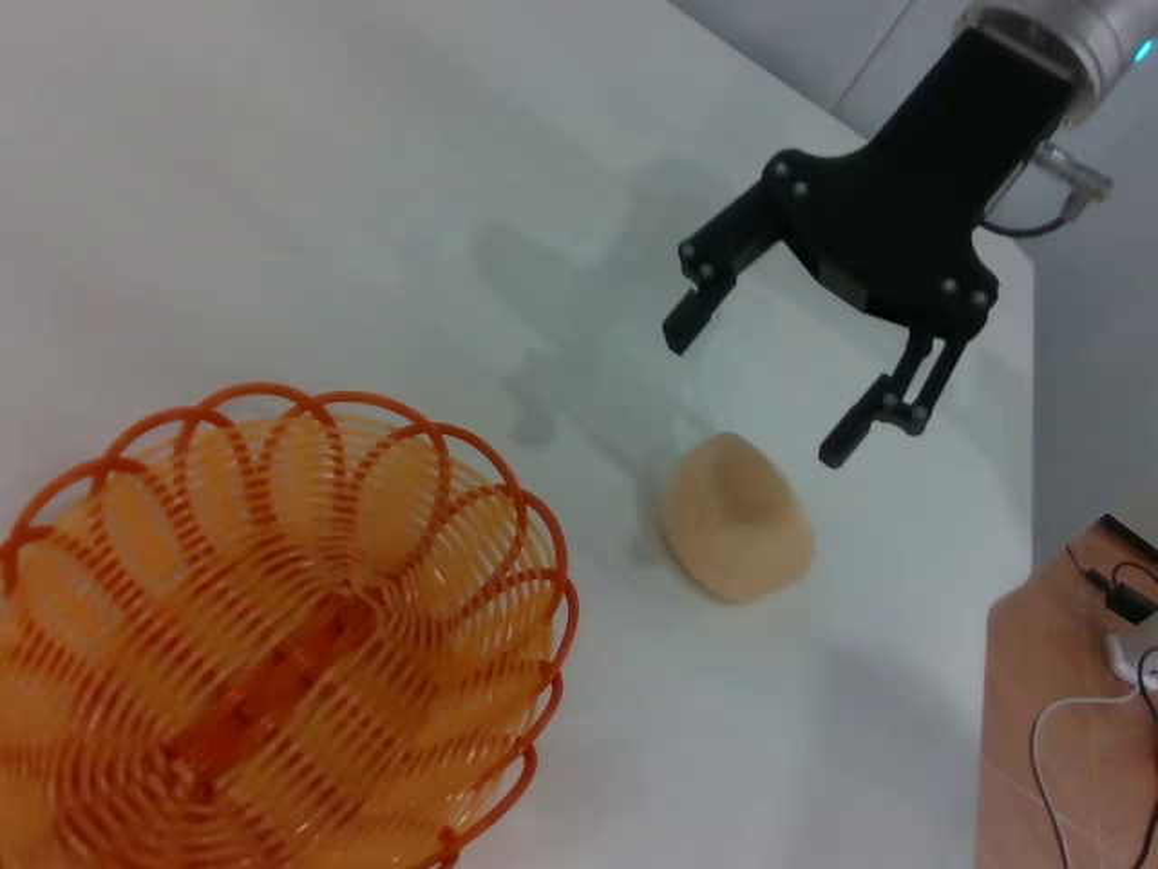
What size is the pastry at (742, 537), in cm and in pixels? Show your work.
Actual size: about 6.4 cm
Opposite edges: (684, 455), (779, 589)
Apparent size = sqrt((779 - 684)^2 + (589 - 455)^2) = 164 px
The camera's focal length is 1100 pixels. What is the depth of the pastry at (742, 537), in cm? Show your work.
Distance from the camera = focal length * actual size / apparent size = 1100 * 6.4 / 164 = 42.9 cm
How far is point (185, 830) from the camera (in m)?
0.259
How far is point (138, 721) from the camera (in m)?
0.269
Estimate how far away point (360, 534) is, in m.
0.329
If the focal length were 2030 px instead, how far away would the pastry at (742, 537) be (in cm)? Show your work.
Distance from the camera = focal length * actual size / apparent size = 2030 * 6.4 / 164 = 79.2 cm
